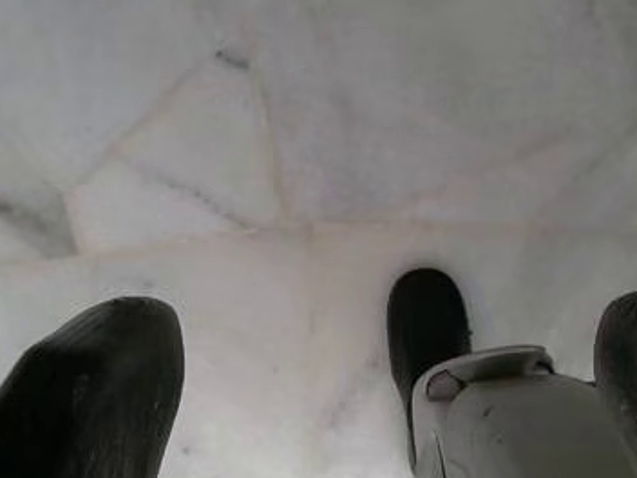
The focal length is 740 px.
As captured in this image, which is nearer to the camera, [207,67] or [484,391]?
[484,391]

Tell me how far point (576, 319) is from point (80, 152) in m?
0.479

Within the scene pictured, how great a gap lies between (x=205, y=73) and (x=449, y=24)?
22.5cm

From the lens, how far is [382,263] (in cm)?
66.0

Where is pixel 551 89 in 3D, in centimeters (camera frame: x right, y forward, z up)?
(20.7, 65.1, 13.3)

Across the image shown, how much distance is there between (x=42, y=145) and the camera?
2.276ft

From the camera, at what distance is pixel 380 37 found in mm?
662

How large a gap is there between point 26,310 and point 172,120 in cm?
22.7

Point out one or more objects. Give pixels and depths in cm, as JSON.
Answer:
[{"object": "tiled floor", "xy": [295, 73], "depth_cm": 66.9}]

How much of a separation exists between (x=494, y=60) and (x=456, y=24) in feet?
0.154

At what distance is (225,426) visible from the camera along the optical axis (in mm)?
672

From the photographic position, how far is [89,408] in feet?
0.228

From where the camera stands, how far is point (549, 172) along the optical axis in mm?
650

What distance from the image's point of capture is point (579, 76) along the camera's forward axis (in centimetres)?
65.0

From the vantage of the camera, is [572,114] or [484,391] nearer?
[484,391]

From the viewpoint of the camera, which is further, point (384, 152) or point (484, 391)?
point (384, 152)

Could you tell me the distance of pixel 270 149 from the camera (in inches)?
26.39

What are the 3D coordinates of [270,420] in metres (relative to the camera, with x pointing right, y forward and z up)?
(-0.044, 0.667, -0.167)
